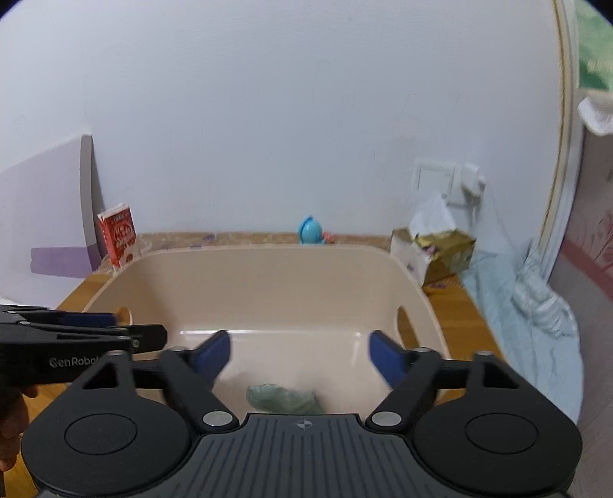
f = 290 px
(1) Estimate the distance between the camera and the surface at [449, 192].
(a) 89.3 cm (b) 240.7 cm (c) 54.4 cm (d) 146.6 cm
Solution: (c) 54.4 cm
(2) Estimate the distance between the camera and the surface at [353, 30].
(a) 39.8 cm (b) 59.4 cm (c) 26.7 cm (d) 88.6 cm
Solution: (a) 39.8 cm
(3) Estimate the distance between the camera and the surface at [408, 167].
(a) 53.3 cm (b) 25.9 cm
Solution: (a) 53.3 cm
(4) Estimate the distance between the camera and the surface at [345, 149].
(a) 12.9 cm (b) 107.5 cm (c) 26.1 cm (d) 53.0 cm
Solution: (d) 53.0 cm
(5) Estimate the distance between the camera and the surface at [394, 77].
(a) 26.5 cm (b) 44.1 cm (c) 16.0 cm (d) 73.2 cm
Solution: (b) 44.1 cm
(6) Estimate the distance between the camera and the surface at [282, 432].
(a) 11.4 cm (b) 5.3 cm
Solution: (b) 5.3 cm
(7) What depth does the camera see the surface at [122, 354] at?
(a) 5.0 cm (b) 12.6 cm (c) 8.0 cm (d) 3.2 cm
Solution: (c) 8.0 cm
